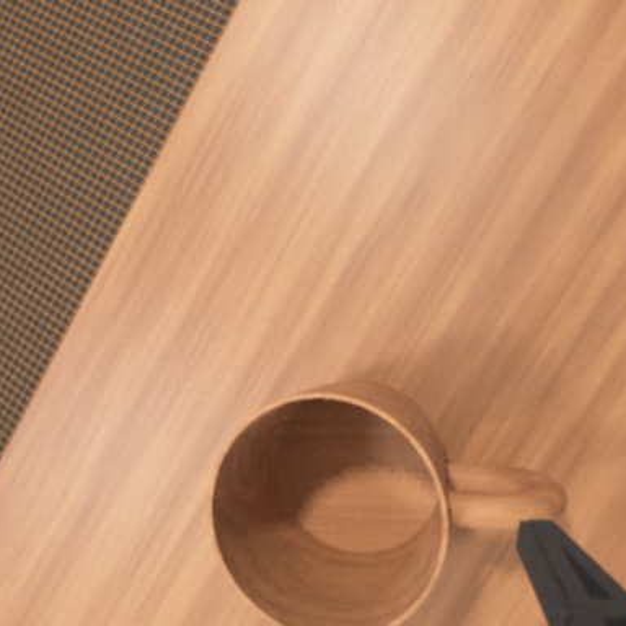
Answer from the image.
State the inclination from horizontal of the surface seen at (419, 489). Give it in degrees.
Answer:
0
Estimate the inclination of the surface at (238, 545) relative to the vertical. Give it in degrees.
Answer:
1
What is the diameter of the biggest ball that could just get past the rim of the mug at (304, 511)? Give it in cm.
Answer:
7
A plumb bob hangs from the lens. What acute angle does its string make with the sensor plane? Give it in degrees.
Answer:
75
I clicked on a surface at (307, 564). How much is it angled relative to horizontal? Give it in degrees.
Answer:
88
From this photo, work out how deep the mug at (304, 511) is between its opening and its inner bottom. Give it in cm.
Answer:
6
